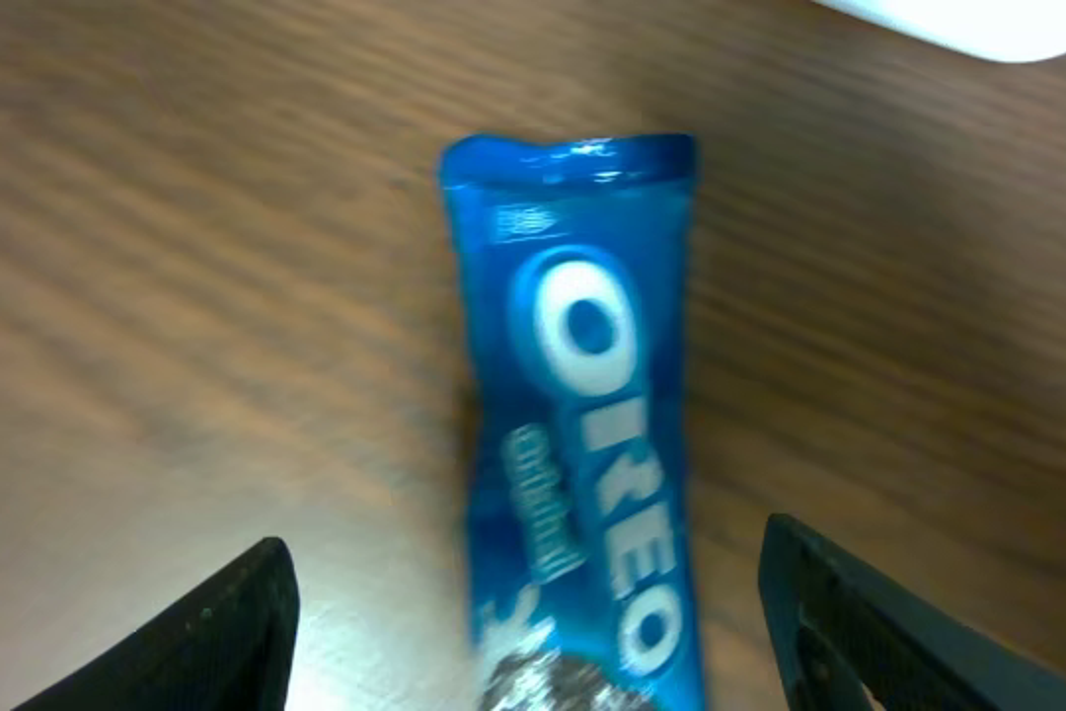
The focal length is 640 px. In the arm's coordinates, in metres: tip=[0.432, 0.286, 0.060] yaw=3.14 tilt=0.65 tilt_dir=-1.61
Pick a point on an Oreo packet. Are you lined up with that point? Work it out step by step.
Oreo packet: at (569, 210)
Spot straight below the gripper: (503, 550)
Error right in the picture ~ 0.015 m
Error up in the picture ~ 0.078 m
Picture right, in the arm's axes = (cos(yaw), sin(yaw)) = (cos(3.14), sin(3.14)) = (-1.000, 0.002)
Picture up, in the arm's axes = (-sin(yaw), cos(yaw)) = (-0.002, -1.000)
Move = error right * picture right + error up * picture up = 0.015 * (-1.000, 0.002) + 0.078 * (-0.002, -1.000) = (-0.015, -0.078) m
Goal = tip + move = (0.432, 0.286) + (-0.015, -0.078) = (0.417, 0.208) m
Length of the move = sqrt((-0.015)**2 + (-0.078)**2) = 0.079 m
Lined up (within 0.02 m)? 0.079 >= 0.02, so no
